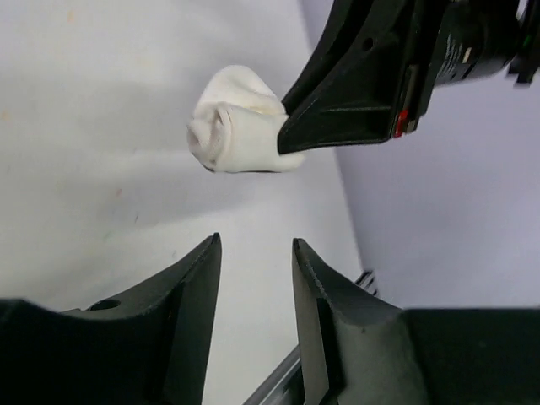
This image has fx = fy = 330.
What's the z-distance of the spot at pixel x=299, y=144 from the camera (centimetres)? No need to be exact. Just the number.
21

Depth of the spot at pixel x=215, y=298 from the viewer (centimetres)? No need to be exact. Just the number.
13

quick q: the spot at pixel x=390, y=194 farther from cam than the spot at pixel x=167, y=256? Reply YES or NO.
YES

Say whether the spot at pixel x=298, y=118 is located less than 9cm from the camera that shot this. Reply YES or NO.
NO

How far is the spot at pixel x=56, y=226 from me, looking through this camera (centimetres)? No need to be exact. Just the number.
24

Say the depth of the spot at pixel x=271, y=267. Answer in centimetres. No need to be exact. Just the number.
44

